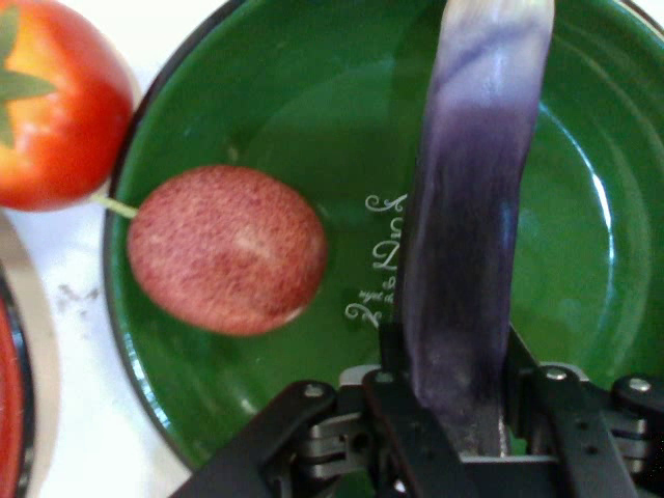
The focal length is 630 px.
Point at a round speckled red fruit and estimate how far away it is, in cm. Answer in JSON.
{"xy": [226, 248], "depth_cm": 19.7}
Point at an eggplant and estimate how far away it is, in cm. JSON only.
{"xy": [485, 87], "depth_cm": 15.8}
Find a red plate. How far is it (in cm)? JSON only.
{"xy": [17, 402], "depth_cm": 23.4}
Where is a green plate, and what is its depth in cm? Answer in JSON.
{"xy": [301, 90], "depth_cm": 24.5}
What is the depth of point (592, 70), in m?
0.23
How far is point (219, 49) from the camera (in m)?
0.22
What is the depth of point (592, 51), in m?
0.22
